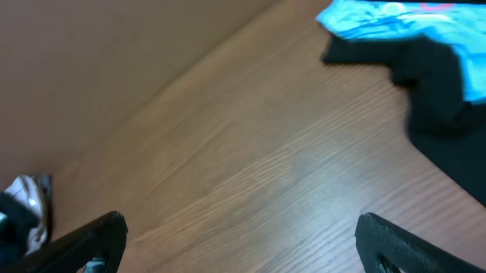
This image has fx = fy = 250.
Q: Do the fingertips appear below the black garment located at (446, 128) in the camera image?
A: yes
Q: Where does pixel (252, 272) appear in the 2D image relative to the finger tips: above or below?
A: below
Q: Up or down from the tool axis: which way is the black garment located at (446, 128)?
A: down
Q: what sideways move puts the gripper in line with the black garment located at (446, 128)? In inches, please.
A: 11.2 in right
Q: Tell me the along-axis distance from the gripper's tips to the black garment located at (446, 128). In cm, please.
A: 24.5 cm
